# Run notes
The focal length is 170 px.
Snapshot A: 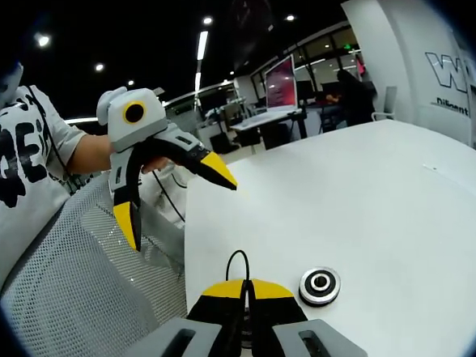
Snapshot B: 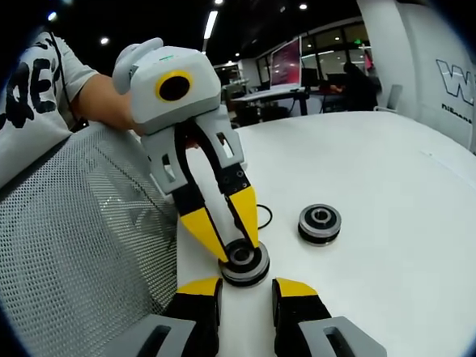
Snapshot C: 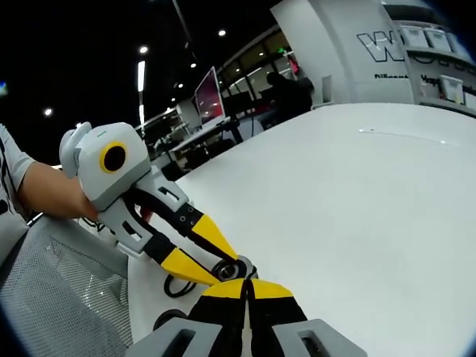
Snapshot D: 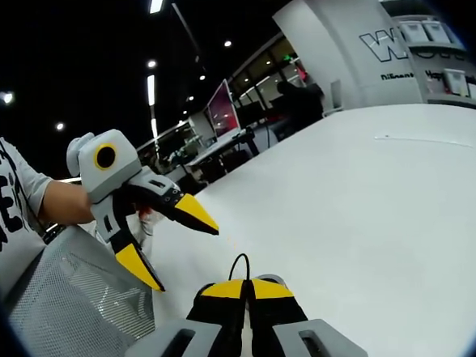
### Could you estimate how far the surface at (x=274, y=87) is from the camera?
2994 mm

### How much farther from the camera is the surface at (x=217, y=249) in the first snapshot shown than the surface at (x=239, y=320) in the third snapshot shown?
183 mm

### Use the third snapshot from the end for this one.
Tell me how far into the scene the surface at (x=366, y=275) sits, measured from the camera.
95 mm

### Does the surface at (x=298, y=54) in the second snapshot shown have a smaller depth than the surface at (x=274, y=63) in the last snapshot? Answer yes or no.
Yes

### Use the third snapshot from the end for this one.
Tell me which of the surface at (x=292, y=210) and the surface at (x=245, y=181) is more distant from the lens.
The surface at (x=292, y=210)

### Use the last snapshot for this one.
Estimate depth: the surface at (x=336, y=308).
88 mm

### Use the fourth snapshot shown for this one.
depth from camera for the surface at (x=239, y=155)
2348 mm

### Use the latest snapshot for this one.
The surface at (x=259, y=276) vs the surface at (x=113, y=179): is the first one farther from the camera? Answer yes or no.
No

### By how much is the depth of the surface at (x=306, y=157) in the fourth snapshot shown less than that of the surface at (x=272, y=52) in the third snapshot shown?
2062 mm

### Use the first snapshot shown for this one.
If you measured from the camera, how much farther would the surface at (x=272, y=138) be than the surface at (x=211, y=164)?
2247 mm

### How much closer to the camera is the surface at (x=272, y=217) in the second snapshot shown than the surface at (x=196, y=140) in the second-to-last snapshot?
463 mm

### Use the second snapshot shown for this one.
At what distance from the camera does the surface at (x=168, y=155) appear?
137 mm

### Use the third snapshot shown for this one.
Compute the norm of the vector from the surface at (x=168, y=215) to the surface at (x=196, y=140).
538 mm

